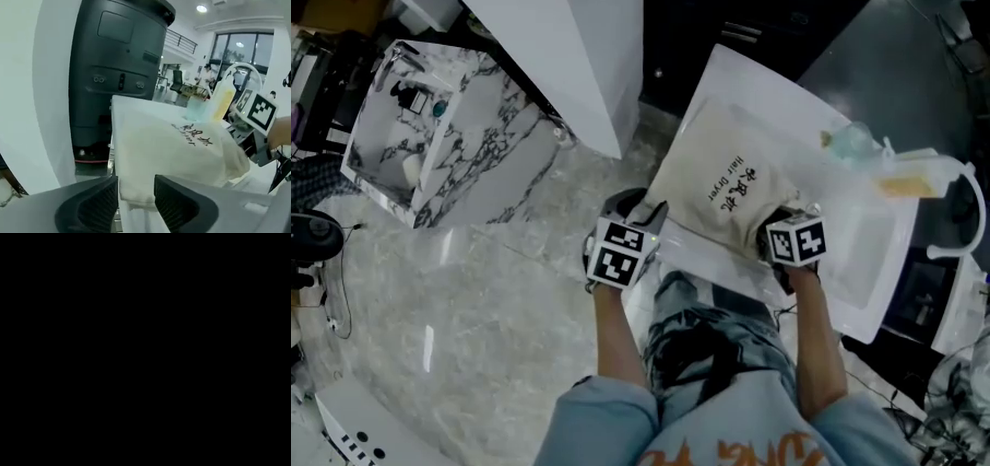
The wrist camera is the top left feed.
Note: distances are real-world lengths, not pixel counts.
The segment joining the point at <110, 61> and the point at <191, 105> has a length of 410 millimeters.
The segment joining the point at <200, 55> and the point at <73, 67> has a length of 7086 millimeters.
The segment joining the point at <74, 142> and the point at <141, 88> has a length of 497 millimeters.
